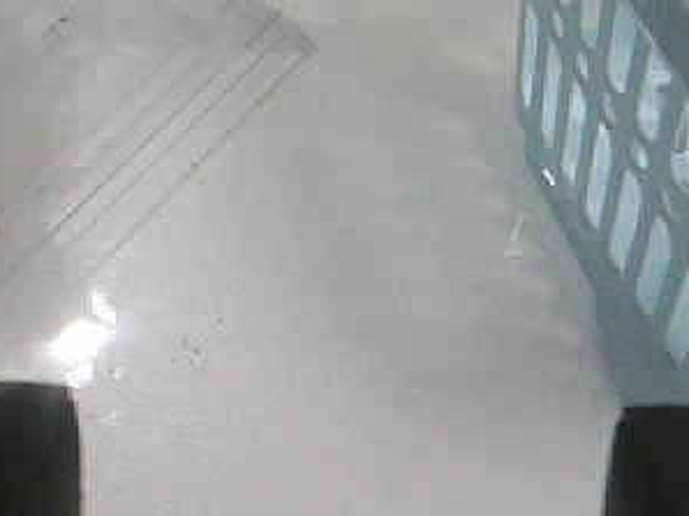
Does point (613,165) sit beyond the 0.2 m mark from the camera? Yes.
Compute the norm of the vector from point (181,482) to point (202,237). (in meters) Straight-line distance, point (181,482) to point (202,237): 0.097 m.
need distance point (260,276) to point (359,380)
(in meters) The straight-line distance between point (260,276) and point (359,380) is 0.056 m.
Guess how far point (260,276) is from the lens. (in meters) The camera's distance to point (260,276) comes out to 0.421 m.
